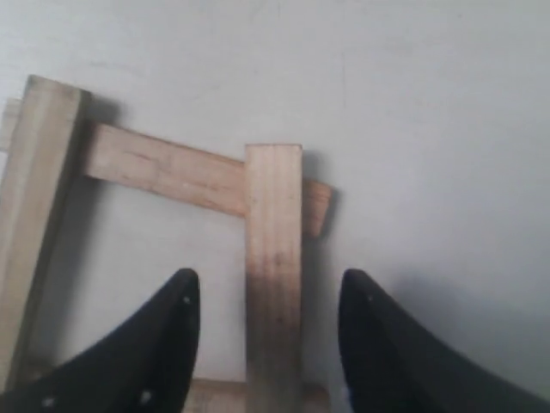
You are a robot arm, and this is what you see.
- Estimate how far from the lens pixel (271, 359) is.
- 0.124m.
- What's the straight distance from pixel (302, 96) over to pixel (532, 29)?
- 0.076m.
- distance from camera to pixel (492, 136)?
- 0.138m.
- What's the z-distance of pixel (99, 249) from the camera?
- 0.143m.
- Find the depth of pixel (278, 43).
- 0.137m.
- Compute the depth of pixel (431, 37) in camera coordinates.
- 0.136m.
